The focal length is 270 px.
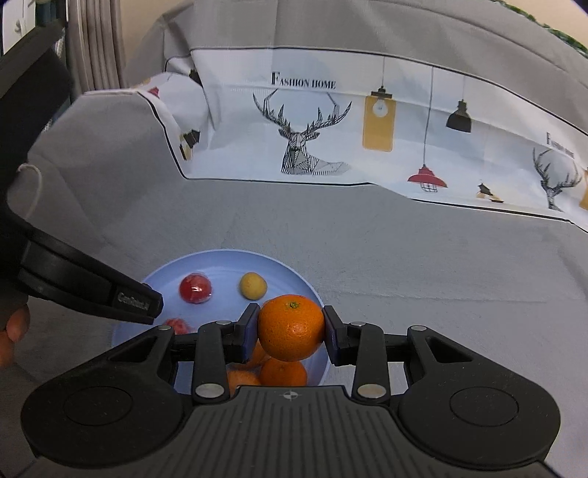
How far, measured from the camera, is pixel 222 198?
41.2 centimetres

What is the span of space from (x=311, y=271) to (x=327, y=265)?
21mm

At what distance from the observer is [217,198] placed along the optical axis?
41.1cm

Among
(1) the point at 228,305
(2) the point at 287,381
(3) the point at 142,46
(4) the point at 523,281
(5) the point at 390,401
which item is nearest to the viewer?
(5) the point at 390,401

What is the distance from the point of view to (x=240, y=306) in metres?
0.263

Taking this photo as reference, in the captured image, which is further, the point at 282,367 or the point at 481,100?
the point at 481,100

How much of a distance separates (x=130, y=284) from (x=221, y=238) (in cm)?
23.7

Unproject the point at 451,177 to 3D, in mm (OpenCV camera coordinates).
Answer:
(313, -136, 464)

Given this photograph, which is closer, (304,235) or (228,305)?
(228,305)

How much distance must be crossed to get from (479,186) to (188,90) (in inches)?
23.73

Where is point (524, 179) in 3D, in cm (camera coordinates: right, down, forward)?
(52.3, -15.2, 43.9)

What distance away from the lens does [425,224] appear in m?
0.376

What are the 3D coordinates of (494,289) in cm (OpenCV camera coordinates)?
(26.2, 5.5, 28.4)

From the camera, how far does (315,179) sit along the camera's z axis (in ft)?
1.474

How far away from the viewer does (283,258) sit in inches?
12.74

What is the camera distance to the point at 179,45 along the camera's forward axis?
1.516ft

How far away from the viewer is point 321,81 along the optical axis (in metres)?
0.467

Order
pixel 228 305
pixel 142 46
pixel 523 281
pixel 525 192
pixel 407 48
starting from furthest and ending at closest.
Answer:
pixel 142 46 > pixel 525 192 > pixel 407 48 > pixel 523 281 > pixel 228 305

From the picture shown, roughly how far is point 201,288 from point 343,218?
0.217 m

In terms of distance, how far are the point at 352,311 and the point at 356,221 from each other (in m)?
0.146

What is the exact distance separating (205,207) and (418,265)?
30.6 centimetres

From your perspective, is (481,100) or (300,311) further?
(481,100)

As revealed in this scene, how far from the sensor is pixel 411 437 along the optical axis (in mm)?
41
